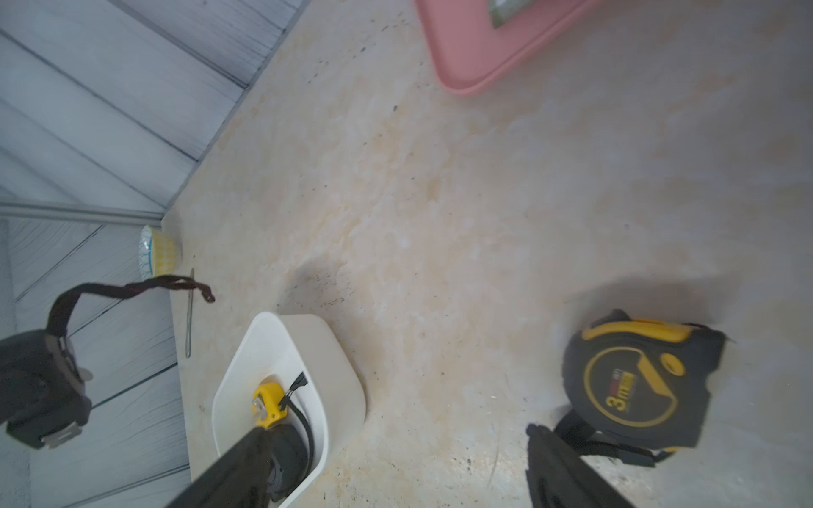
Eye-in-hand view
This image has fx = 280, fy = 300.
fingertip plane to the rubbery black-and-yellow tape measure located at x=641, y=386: 42 millimetres
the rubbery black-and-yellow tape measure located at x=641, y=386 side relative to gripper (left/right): right
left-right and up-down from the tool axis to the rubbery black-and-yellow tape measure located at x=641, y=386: right by 120 millimetres and down by 25 millimetres
